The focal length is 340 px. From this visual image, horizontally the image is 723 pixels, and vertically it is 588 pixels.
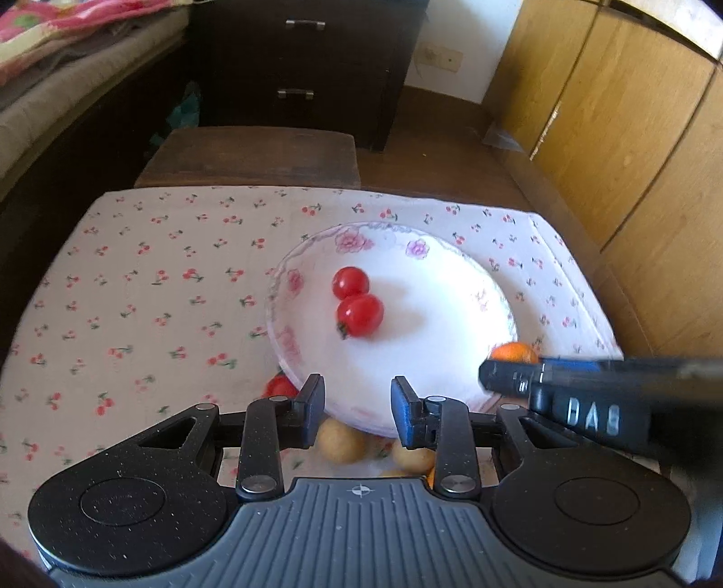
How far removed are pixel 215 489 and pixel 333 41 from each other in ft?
2.934

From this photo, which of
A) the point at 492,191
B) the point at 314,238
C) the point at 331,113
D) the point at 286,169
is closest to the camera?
the point at 314,238

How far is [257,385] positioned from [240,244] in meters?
0.139

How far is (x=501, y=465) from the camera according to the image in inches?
3.23

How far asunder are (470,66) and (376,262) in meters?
1.223

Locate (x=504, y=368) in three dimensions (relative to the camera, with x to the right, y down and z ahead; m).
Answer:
(0.073, 0.031, 0.158)

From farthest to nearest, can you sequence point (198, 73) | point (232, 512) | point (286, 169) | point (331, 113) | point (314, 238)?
point (331, 113)
point (198, 73)
point (286, 169)
point (314, 238)
point (232, 512)

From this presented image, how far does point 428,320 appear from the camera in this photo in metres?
0.268

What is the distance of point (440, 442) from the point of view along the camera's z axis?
77mm

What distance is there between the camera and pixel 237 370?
0.717 feet

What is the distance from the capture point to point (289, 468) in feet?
0.615

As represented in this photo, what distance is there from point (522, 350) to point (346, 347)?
121 millimetres

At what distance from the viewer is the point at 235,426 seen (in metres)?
0.091

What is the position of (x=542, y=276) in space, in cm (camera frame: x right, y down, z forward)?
(20.2, -3.4, 33.8)

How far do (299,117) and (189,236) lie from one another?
2.227 ft

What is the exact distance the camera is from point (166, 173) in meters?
0.337

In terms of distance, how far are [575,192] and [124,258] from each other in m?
0.974

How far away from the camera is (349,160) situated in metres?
0.411

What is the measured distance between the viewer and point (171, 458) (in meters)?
0.063

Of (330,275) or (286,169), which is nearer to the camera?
(330,275)

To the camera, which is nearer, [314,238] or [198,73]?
[314,238]

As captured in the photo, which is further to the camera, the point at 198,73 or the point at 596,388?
the point at 198,73

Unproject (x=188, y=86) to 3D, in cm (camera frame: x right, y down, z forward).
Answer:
(-41.7, -53.4, 61.3)
